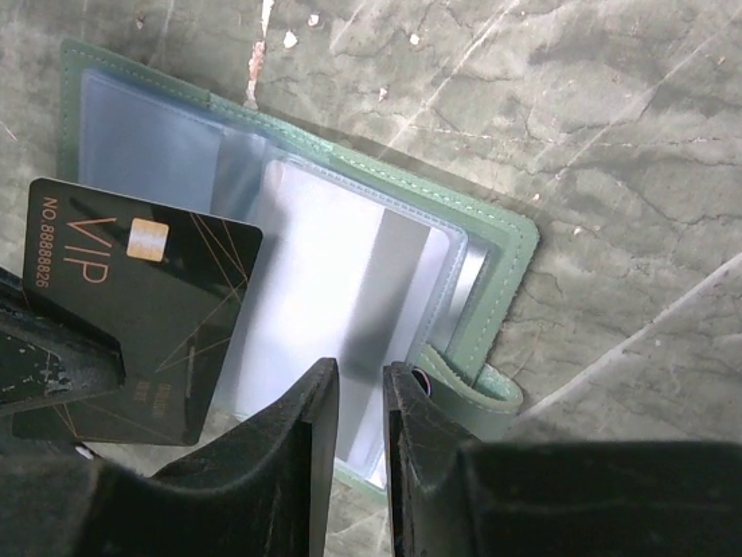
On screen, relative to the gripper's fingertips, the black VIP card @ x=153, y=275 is higher.
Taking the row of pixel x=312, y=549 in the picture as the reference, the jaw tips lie above it.
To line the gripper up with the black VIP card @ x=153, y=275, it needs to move 6cm left.
